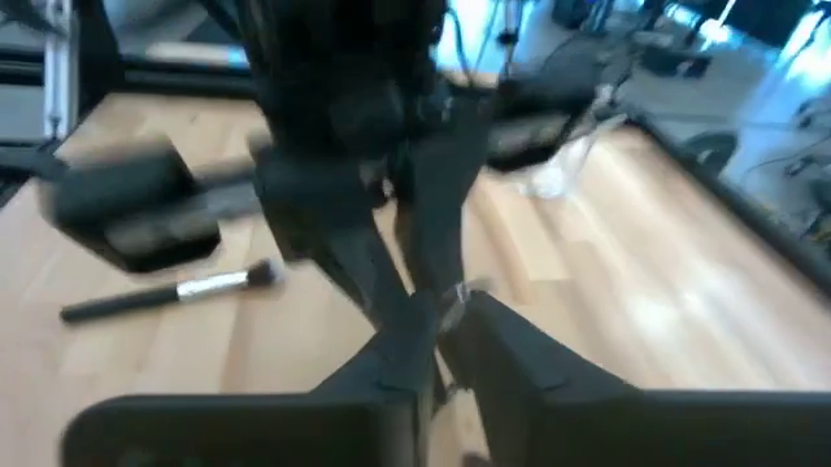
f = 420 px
If a finger tracing straight across the picture must touch the brush near [261, 274] before the black handle near [108, 306], does it start from the left or right?
Answer: right
Which way, right or left, should the view swing so the shot moves off the black handle near [108, 306] and onto the brush near [261, 274]?
Answer: right
